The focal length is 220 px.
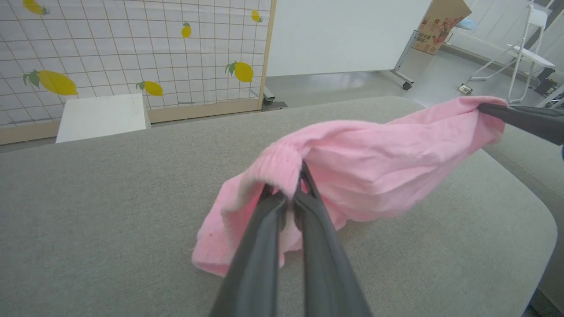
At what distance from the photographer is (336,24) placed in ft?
3.599

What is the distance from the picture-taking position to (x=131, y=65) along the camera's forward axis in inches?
26.78

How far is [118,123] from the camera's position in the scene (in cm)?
64.0

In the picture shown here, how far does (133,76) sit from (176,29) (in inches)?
8.36

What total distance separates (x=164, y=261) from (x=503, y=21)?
3.736m

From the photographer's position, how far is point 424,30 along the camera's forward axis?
230.8 cm

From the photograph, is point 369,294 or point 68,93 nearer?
point 369,294

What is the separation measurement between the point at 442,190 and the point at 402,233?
0.146 m

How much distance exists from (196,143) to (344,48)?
116.7 centimetres

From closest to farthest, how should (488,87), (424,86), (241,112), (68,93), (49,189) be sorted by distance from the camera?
(49,189), (68,93), (241,112), (424,86), (488,87)

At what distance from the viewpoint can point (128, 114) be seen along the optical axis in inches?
26.40

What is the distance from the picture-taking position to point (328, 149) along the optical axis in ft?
0.442

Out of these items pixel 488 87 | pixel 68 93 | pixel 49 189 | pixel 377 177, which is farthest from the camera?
pixel 488 87

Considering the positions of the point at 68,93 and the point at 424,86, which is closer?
the point at 68,93

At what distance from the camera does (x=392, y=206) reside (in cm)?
16.5

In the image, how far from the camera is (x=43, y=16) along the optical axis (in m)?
0.503

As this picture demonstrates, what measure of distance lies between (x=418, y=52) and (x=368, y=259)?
9.591ft

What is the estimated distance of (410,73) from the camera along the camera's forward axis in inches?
76.75

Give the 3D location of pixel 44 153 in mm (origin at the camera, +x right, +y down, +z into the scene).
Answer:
(-340, 4, 295)

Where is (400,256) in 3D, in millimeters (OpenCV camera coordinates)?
(157, 138, 277)

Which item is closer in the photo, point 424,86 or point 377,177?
point 377,177

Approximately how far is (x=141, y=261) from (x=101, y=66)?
0.695m

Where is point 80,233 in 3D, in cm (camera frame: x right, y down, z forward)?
(-21.9, 9.1, 22.7)
